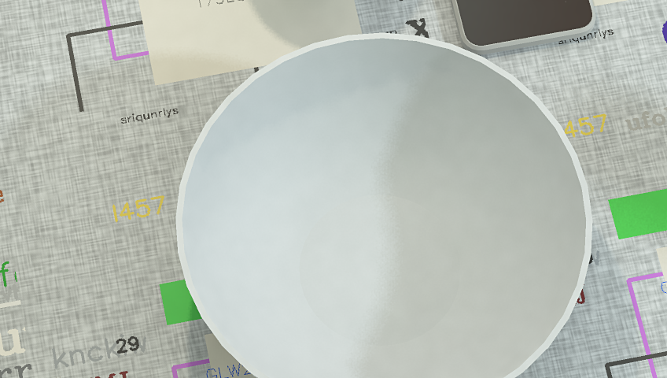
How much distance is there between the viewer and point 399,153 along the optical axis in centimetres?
119.0

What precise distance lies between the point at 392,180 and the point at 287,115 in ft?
0.21

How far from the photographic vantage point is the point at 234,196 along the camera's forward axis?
116.2cm

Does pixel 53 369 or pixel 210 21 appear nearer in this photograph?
pixel 53 369

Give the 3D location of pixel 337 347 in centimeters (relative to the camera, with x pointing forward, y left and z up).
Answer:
(115.6, -0.2, -7.7)

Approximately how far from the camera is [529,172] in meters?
1.16

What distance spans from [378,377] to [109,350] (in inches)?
5.18

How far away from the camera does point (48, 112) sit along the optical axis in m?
1.21

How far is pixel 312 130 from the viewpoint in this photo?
1.18 m

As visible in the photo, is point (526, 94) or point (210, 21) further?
point (210, 21)

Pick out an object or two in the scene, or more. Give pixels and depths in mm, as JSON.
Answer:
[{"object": "bowl", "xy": [384, 216], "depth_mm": 1185}]

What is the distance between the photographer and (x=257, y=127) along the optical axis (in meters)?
1.16

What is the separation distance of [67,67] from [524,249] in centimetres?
25.3

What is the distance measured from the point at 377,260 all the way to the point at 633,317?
12.8cm

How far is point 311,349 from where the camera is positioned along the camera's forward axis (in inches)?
45.39

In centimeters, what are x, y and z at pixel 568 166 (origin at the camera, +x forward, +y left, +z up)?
(113.4, -11.1, 1.1)

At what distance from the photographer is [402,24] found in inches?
48.48
